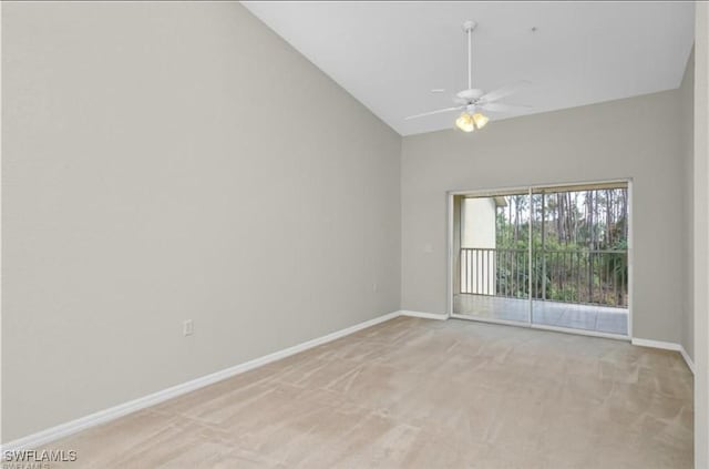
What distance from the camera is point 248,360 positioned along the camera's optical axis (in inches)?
147

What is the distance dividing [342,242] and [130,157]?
2819mm

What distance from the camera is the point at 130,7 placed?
2801 millimetres

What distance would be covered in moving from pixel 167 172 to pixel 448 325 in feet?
14.3

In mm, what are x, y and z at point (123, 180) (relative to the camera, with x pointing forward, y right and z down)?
(2770, -1722, -405)

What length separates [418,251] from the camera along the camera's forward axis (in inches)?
247

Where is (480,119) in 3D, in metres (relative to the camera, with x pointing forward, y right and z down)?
(3.16, 1.07, -0.98)

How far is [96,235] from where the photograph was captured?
2.63 metres

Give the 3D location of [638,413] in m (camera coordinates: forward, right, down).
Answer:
(2.81, 2.15, 1.35)

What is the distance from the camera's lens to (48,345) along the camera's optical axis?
2.39m

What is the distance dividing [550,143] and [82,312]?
5.58 meters

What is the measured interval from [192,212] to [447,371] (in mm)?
2850

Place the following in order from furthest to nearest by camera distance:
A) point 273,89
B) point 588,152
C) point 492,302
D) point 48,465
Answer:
1. point 492,302
2. point 588,152
3. point 273,89
4. point 48,465

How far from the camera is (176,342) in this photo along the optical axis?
10.3 ft

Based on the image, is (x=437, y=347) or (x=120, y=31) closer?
(x=120, y=31)

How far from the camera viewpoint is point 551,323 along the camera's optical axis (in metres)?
5.44

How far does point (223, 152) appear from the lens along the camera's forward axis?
11.5 ft

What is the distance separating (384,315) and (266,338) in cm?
250

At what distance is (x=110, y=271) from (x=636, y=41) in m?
5.12

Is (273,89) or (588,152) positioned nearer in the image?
(273,89)

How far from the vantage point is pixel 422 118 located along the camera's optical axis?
5.67 m

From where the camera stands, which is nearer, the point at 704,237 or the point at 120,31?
the point at 704,237

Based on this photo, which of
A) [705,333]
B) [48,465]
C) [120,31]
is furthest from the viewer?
[120,31]
